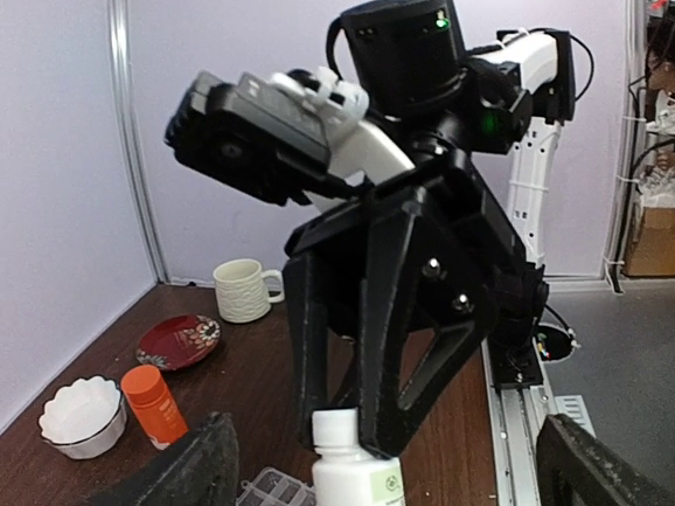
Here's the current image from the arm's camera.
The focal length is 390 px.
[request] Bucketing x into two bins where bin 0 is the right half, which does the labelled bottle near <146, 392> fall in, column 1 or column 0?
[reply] Column 1.
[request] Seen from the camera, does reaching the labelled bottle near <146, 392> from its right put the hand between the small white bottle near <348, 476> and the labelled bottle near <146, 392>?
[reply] Yes.
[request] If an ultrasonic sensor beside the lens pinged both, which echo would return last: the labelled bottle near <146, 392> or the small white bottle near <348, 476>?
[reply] The labelled bottle.
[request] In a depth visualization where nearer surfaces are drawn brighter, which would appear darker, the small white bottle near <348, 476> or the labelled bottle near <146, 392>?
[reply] The labelled bottle.
